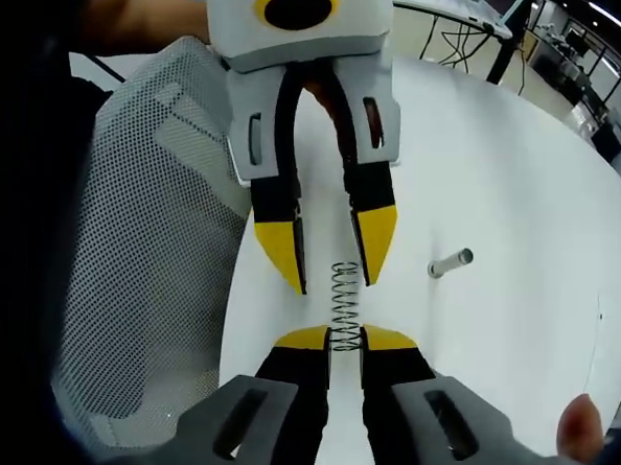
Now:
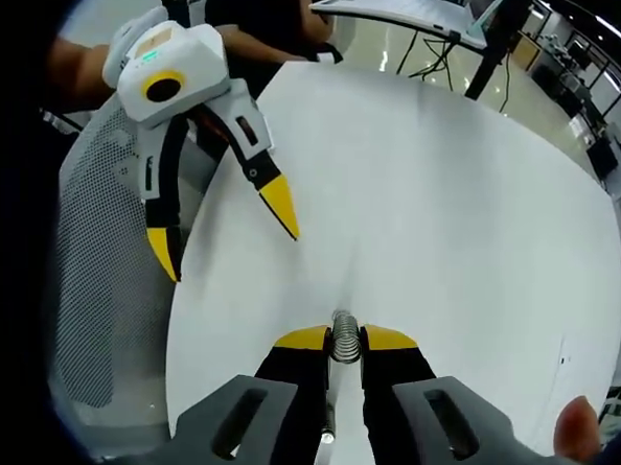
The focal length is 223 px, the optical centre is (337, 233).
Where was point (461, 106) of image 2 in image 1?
[493, 91]
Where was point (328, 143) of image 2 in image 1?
hidden
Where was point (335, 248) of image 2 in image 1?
[421, 205]
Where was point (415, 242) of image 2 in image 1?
[484, 202]
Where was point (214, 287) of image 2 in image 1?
hidden
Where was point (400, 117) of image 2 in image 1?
[448, 98]
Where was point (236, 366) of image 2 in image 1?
hidden
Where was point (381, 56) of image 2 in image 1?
hidden
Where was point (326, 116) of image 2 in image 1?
hidden
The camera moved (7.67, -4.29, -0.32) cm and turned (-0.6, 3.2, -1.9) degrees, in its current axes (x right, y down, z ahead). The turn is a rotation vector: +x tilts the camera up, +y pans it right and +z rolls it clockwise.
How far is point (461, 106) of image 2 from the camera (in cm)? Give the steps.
Match in image 1: (493, 91)
Lens distortion: too large to triangulate
Depth ≈ 32.1 cm
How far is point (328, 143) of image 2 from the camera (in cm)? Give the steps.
Match in image 1: hidden, so can't triangulate
Depth ≈ 26.5 cm
